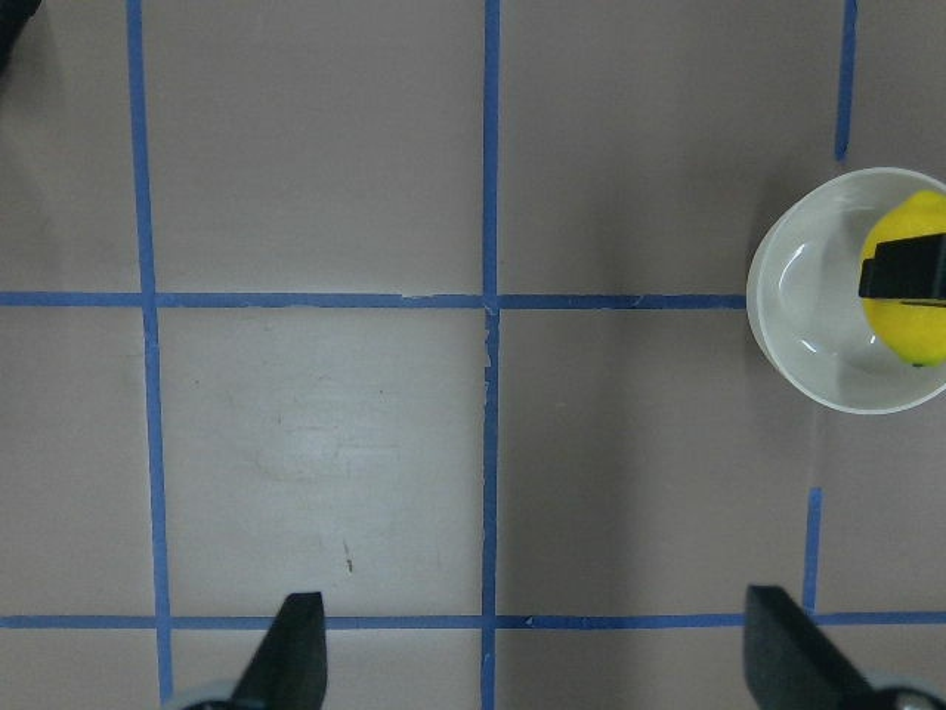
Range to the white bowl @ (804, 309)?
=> 49.6 centimetres.
